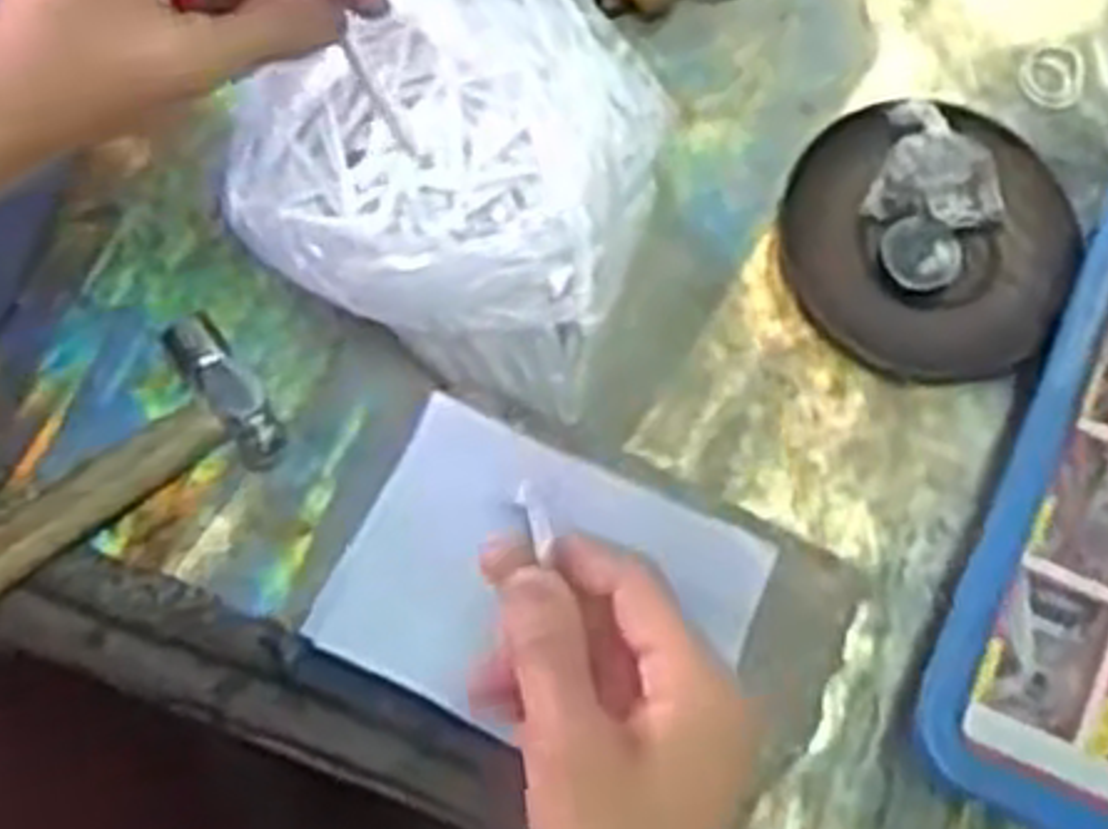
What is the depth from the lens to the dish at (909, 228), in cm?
65.8
